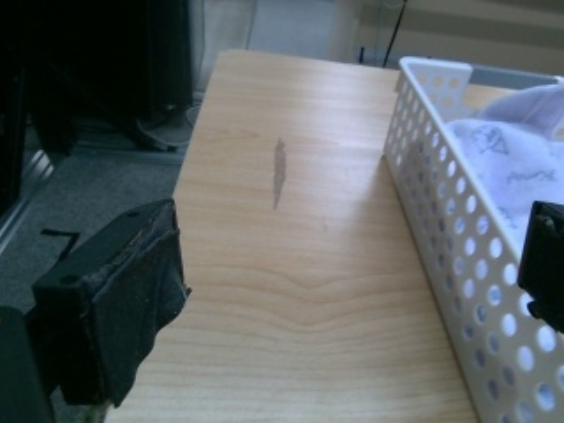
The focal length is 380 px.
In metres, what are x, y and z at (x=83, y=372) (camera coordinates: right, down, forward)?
(-0.033, 0.027, 0.066)

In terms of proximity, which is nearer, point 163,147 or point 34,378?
point 34,378

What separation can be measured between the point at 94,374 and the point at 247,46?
2.38 m

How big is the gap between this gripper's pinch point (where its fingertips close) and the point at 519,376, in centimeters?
10.5

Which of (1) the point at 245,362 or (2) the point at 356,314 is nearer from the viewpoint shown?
(1) the point at 245,362

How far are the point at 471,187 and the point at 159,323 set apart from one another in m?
0.17

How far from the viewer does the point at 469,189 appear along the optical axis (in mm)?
189

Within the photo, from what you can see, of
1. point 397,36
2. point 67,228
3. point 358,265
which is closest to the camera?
point 358,265

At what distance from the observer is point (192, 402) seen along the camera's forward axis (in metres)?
0.17

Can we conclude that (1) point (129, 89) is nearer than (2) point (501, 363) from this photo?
No

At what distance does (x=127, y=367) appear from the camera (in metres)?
0.07

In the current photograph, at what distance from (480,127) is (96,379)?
10.40 inches

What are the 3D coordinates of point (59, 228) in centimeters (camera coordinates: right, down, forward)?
(-58.2, 4.4, 104.9)

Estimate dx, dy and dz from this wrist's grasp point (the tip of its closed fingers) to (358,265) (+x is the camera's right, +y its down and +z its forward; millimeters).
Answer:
(31, 27, 130)

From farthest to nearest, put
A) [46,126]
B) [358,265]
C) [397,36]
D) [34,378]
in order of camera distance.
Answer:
[397,36], [46,126], [358,265], [34,378]

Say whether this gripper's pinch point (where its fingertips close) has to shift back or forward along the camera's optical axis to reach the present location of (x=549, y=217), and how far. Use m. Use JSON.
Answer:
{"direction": "back", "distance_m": 0.030}

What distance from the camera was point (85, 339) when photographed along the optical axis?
6.4 centimetres

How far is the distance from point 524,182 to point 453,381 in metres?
0.13

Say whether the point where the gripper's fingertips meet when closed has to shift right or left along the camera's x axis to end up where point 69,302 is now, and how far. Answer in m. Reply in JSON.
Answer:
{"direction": "left", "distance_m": 0.051}

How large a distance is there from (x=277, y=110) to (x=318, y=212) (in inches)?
5.73

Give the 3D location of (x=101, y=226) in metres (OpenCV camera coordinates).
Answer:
(-0.484, 0.040, 1.071)

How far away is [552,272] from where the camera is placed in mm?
80

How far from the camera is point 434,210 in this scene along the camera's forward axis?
0.23 metres

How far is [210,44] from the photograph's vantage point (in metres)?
2.19

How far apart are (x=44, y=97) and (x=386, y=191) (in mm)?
1211

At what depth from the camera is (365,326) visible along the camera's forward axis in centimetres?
21.0

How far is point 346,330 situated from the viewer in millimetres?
208
